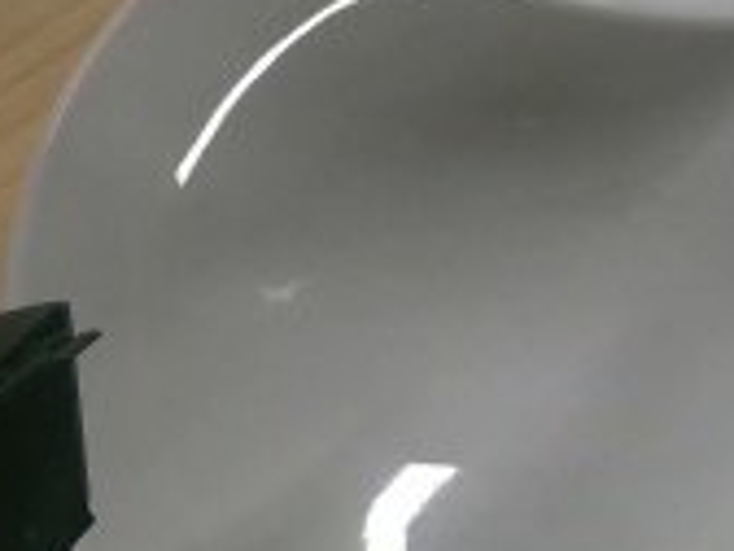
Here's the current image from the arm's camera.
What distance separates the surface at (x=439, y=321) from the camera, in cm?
It's 15.6 cm away.

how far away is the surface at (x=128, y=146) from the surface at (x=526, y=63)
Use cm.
7.7 cm

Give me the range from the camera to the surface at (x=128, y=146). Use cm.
16.2 cm or so.

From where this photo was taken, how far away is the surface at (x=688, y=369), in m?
That's 0.150 m.

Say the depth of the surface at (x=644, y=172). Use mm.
170 mm from the camera.

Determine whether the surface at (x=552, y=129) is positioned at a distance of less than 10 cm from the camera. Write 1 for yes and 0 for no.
0

